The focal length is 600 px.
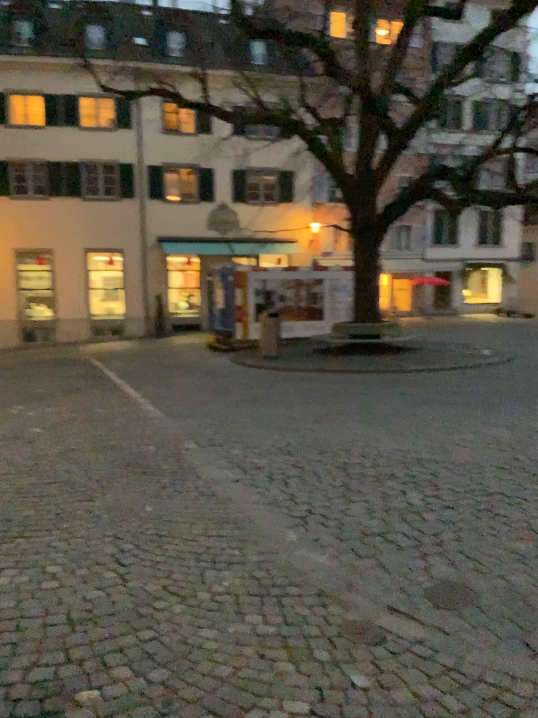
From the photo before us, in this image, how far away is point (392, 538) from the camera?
3.83 meters

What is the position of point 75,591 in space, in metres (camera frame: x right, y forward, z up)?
(-0.98, 3.05, -1.23)

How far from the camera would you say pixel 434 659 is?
8.55 ft

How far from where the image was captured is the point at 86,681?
2314 millimetres

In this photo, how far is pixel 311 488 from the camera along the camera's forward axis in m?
4.81

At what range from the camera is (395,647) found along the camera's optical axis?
2682mm

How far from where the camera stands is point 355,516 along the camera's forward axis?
422 cm

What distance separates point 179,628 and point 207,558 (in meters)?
0.81

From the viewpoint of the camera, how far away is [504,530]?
3.88 meters

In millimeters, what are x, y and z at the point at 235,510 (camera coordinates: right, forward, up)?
(-237, 4355, -1162)

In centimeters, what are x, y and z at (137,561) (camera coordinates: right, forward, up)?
(-75, 345, -121)

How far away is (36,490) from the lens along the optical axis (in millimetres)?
4652

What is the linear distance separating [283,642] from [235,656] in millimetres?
249

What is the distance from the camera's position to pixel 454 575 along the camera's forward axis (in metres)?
3.33
